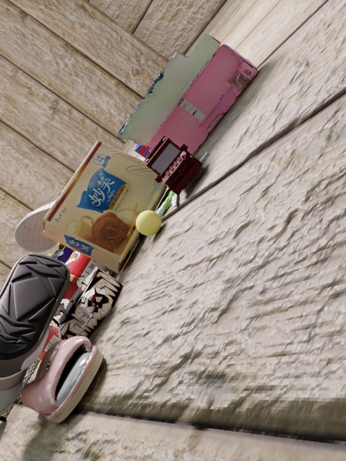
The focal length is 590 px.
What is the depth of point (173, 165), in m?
0.925
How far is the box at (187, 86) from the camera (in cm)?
103.1
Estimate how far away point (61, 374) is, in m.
0.777
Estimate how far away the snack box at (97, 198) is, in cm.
104.3
